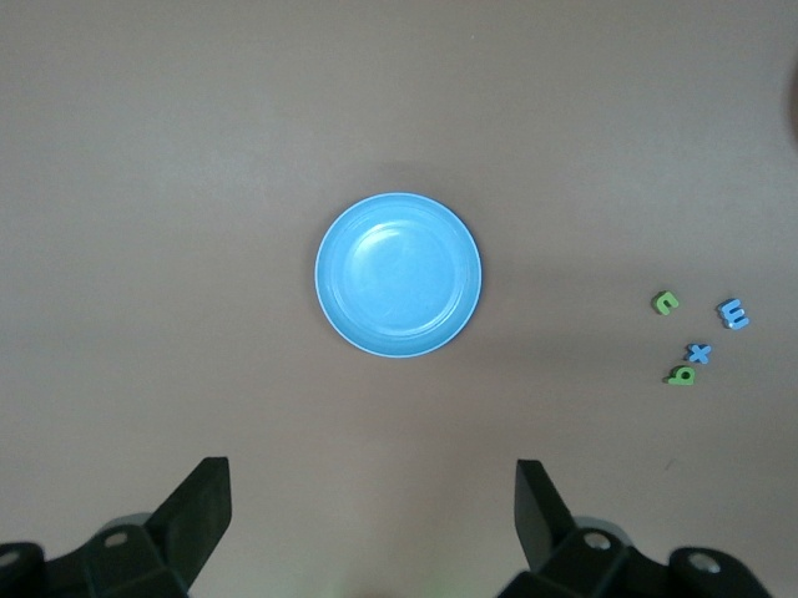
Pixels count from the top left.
- Tell me how to nudge the arm so it's aiming right at the blue plate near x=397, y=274. In metres, please.
- Adjust 0.002 m to the right and 0.060 m up.
